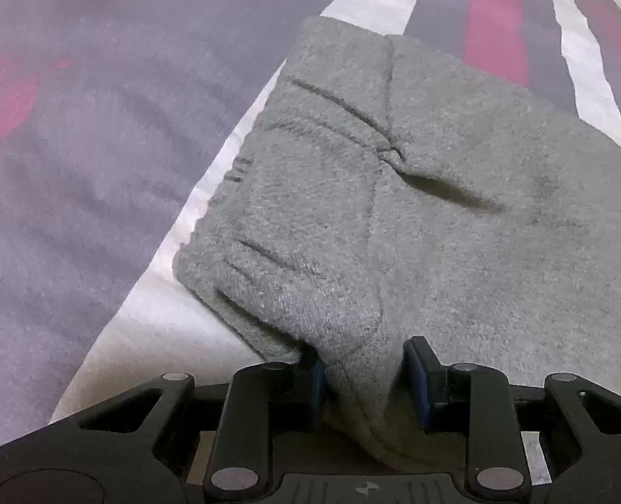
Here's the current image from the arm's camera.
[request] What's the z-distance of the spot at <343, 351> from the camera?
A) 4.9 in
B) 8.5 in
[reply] A
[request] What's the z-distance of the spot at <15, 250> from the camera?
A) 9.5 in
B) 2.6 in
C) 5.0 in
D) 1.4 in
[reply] C
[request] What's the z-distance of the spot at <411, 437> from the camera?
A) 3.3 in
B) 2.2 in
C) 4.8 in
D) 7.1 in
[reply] C
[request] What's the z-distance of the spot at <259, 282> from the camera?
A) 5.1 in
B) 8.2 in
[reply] A
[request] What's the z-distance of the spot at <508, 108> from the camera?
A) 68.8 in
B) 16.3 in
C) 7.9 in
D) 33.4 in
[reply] C
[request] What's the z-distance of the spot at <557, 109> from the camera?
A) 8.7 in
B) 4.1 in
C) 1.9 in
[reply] A
